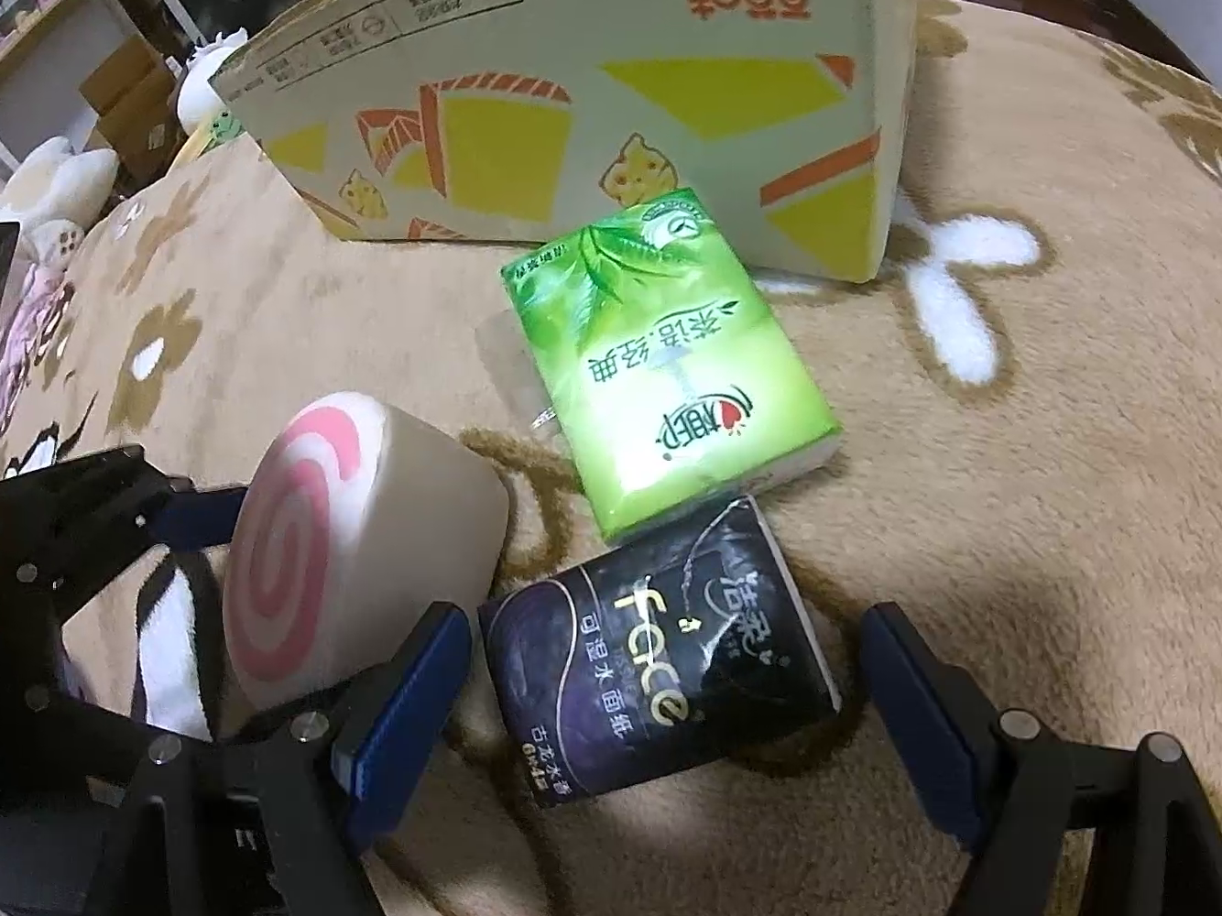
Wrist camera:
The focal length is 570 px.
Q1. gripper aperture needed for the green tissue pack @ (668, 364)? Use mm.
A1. I'd put it at 51 millimeters.

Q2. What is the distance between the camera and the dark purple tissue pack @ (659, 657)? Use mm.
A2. Roughly 99 millimeters from the viewpoint.

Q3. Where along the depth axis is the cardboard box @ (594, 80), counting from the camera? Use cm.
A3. Close to 10.9 centimeters.

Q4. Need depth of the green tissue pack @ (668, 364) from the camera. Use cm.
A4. It's 11.2 centimeters away.

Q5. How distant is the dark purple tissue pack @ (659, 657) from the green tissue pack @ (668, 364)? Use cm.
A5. Around 5.7 centimeters.

